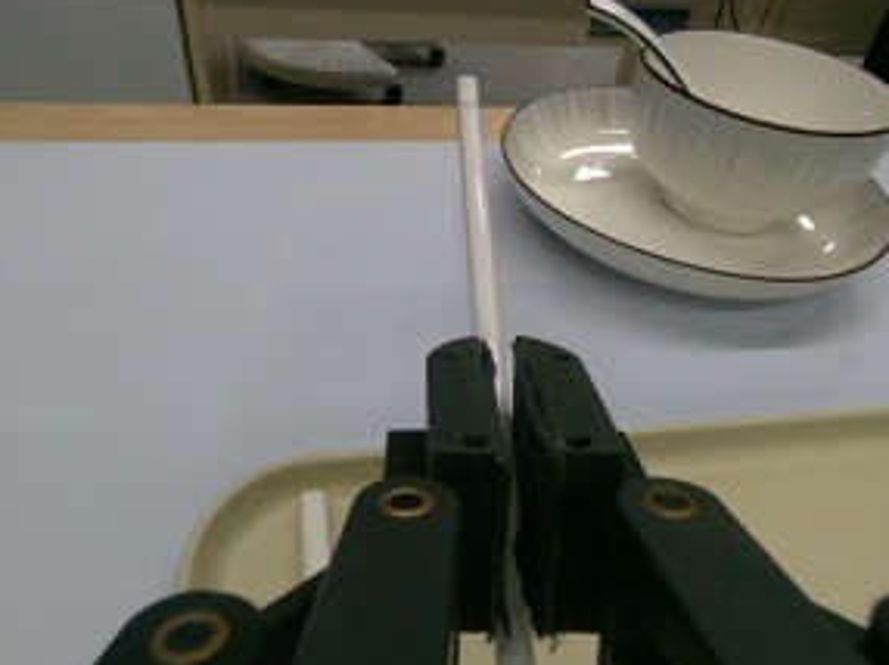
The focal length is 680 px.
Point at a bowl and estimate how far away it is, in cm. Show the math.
Pixel: (769, 141)
Edges: (635, 107), (873, 167)
Apparent span = √((873 − 635)² + (167 − 107)²) = 245 px
Actual span ≈ 9.6 cm
Distance from the camera = focal length × actual span / apparent span = 680 × 9.6 / 245 = 26.6 cm
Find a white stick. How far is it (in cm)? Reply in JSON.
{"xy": [514, 647], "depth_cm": 8.5}
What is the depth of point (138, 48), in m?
1.229
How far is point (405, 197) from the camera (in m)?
0.329
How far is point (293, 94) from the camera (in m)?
1.797
